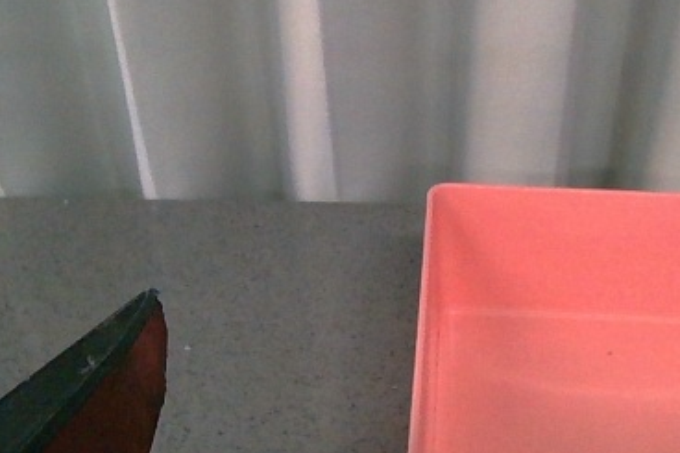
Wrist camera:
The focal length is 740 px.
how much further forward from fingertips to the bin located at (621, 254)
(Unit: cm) 31.9
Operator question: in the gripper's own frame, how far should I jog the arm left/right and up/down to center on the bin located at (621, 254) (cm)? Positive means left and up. [-14.1, -24.0]
